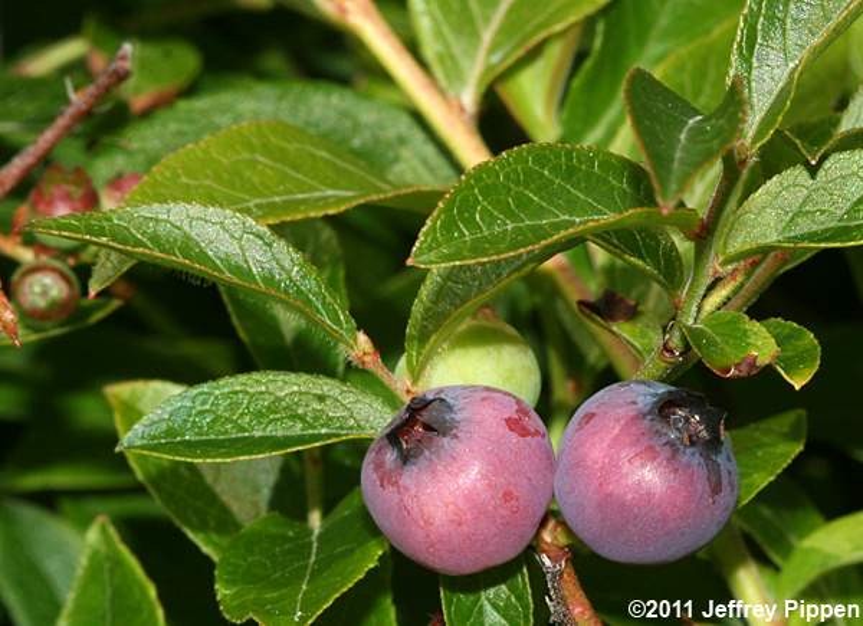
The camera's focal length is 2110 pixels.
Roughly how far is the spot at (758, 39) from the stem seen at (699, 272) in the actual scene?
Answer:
1.4 cm.
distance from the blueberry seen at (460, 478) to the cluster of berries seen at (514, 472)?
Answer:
0.3 cm.
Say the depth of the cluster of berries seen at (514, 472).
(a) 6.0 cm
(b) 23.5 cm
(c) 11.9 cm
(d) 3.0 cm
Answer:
c
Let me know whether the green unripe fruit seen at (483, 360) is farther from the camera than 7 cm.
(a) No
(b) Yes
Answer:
b
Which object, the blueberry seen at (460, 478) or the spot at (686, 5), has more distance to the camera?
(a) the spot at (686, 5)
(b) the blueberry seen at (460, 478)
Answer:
a
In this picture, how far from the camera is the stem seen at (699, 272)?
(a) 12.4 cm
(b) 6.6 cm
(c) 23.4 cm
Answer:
a
